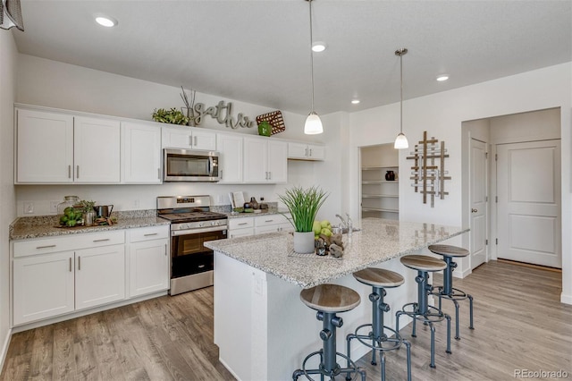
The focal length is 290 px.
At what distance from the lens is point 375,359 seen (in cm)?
223

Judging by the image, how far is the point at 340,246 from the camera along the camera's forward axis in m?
1.91

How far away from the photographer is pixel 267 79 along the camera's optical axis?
3686mm

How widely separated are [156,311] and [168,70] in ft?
8.96

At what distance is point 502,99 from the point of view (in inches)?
143

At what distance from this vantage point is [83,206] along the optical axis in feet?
10.6

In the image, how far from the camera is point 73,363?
219 cm

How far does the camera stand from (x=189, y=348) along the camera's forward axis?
2383mm

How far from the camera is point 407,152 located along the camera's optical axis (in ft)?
15.3

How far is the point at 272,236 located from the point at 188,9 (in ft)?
6.36

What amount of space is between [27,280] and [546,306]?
5248mm

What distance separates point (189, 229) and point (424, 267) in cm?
262

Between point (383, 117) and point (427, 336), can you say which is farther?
point (383, 117)

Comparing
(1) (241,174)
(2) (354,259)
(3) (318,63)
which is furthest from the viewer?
(1) (241,174)

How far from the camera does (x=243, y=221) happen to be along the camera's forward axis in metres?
4.08

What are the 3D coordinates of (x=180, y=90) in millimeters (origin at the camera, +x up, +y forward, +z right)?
(1402, 4039, -1478)

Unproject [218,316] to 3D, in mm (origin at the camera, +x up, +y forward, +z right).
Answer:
(-958, 2189, -515)

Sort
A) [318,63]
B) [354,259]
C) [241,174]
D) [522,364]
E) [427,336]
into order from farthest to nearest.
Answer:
[241,174]
[318,63]
[427,336]
[522,364]
[354,259]

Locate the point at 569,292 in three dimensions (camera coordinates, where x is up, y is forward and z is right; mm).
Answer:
(-1151, 3229, 3192)

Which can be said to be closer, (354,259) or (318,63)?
(354,259)

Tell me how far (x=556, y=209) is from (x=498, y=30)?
347 centimetres

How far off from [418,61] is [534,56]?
3.89ft

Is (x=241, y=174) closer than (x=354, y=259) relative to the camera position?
No
